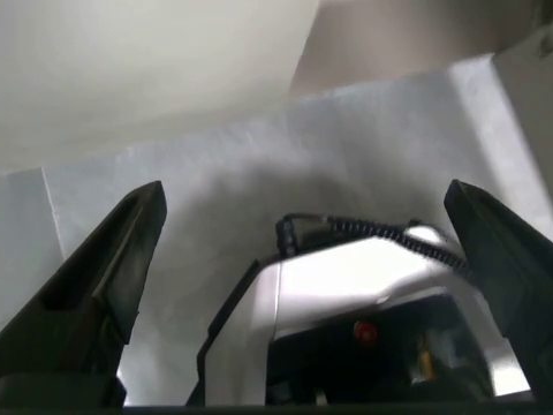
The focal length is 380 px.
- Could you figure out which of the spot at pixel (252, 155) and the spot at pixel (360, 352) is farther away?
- The spot at pixel (252, 155) is the farther one.
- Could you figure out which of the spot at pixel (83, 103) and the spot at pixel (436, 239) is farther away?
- The spot at pixel (436, 239) is the farther one.
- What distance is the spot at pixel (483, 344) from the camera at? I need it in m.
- The spot at pixel (483, 344) sits about 0.508 metres away.
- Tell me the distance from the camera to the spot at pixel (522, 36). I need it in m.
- It's roughly 0.546 metres from the lens.
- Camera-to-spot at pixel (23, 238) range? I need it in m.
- 0.582 metres.
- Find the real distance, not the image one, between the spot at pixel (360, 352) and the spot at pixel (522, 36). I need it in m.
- Around 0.515 metres.
